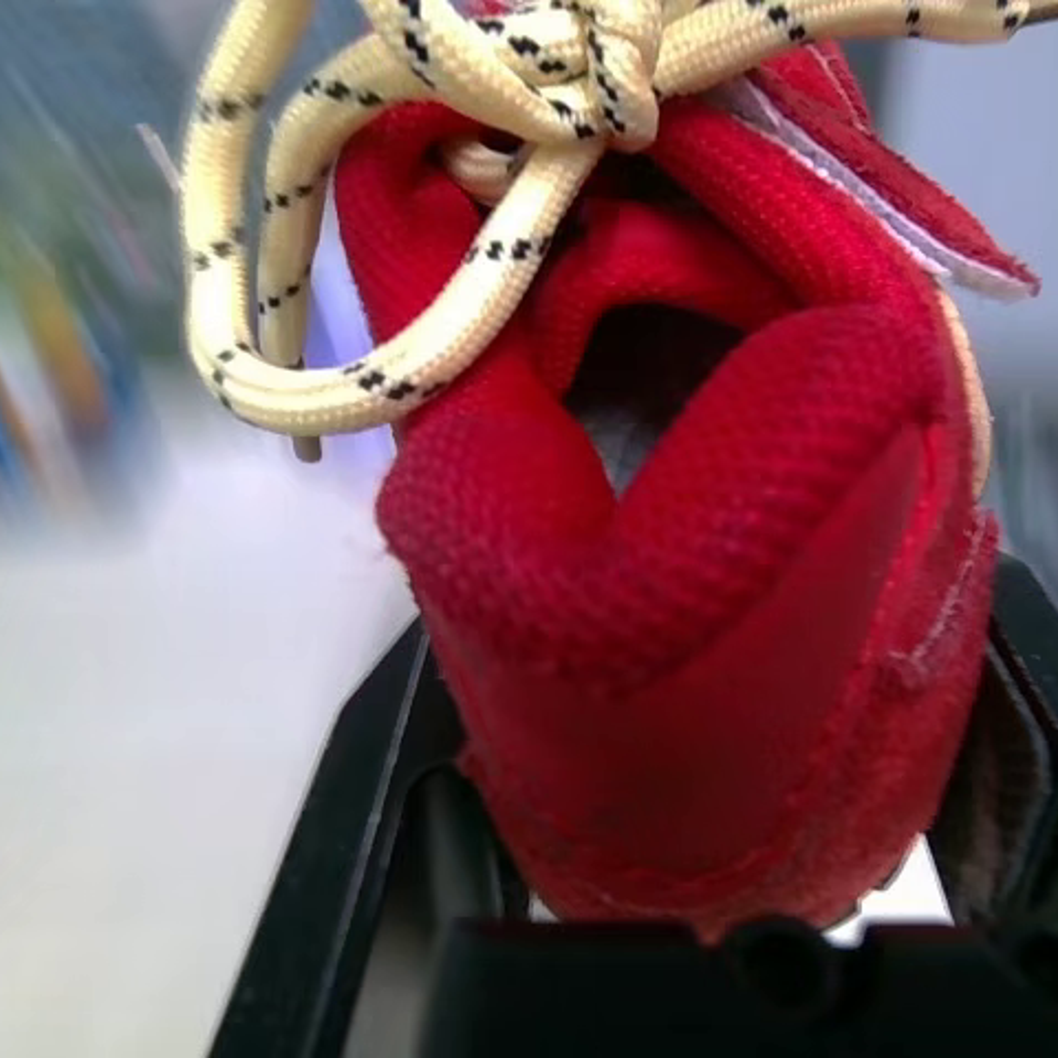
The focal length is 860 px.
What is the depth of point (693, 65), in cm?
6.3
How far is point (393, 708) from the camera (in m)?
0.072
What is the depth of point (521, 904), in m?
0.073
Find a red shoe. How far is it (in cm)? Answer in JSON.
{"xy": [818, 512], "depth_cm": 5.3}
